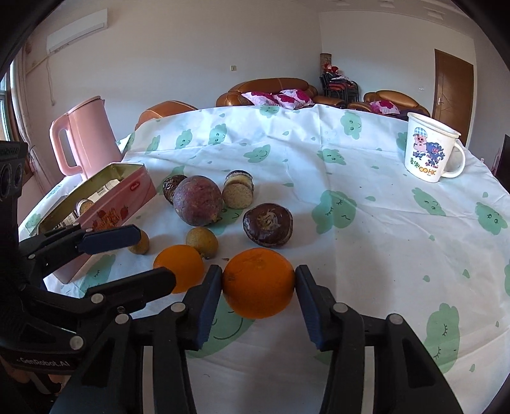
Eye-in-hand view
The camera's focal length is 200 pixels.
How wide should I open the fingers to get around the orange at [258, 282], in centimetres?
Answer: About 4 centimetres, judging by the image.
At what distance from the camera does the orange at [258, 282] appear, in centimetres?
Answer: About 10 centimetres.
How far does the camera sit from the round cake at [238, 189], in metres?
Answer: 0.20 metres.
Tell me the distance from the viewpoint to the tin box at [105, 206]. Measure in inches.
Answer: The tin box at [105, 206] sits about 7 inches away.
